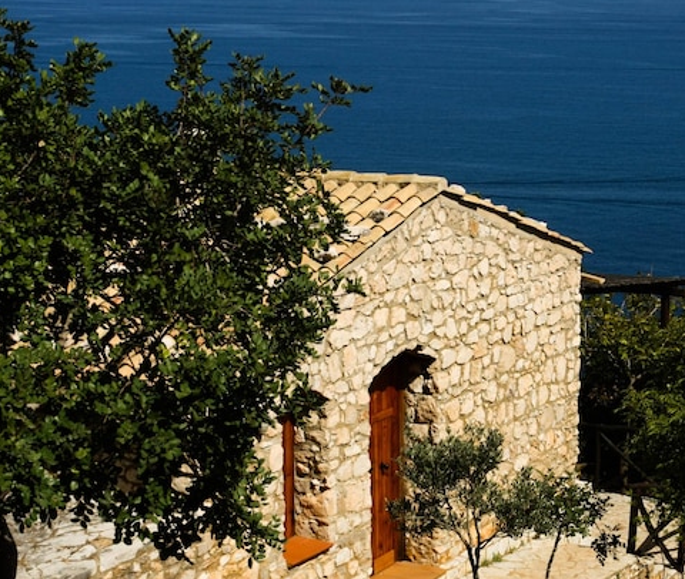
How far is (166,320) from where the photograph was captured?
611 centimetres

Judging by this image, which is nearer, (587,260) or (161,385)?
(161,385)

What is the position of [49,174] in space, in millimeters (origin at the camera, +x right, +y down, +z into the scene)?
(-1414, -554, 6299)

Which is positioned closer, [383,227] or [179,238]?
[179,238]

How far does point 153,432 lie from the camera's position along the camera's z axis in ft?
19.4

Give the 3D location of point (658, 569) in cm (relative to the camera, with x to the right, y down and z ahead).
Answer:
(364, 323, 1490)

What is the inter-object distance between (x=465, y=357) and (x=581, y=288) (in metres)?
3.88

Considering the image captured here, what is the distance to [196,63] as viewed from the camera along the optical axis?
6683 millimetres

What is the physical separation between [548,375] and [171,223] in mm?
10198

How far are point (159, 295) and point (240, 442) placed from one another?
0.87 m

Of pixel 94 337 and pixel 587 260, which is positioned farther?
pixel 587 260

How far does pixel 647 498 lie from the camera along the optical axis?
17.3 meters

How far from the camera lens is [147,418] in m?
5.89

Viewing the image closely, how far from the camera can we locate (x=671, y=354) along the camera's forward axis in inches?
586

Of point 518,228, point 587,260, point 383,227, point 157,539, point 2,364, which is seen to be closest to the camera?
point 2,364

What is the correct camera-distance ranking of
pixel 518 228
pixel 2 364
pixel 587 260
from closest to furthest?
1. pixel 2 364
2. pixel 518 228
3. pixel 587 260

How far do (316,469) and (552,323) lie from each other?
474cm

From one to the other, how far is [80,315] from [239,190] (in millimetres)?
1006

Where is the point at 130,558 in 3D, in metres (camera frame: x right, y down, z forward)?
(-1.61, 2.05, 9.92)

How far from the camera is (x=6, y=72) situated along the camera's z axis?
22.1 feet

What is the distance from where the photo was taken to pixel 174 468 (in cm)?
617

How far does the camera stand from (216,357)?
6.03 meters

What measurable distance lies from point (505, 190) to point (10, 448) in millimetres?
70496
